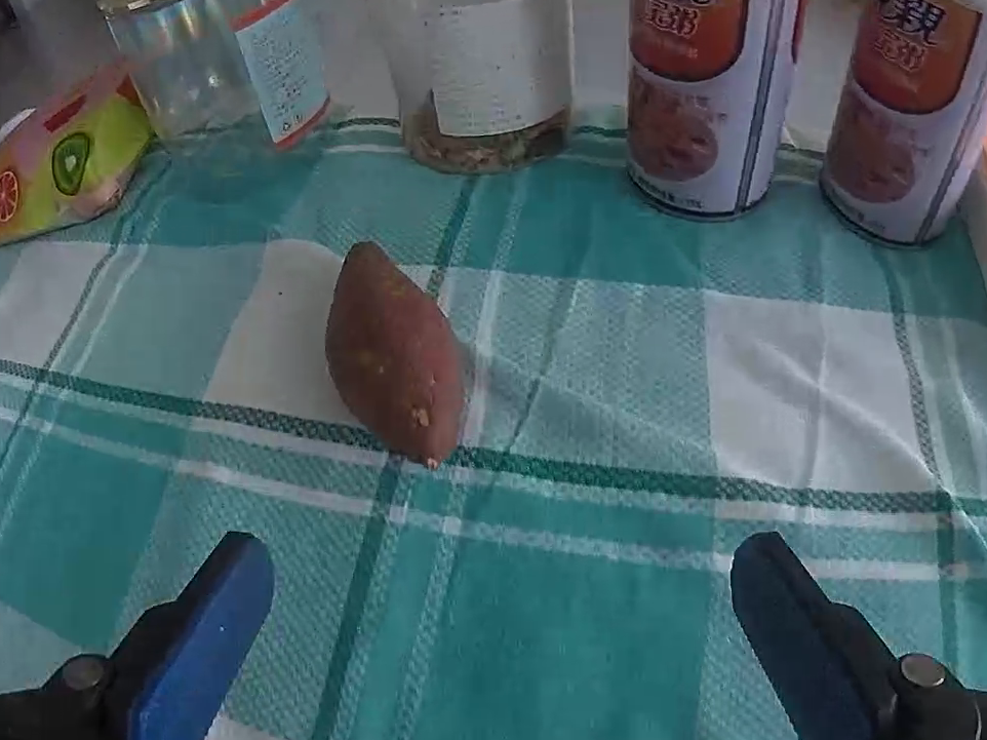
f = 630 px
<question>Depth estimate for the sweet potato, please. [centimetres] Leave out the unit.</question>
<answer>16.9</answer>
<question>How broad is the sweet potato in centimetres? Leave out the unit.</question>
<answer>3.9</answer>
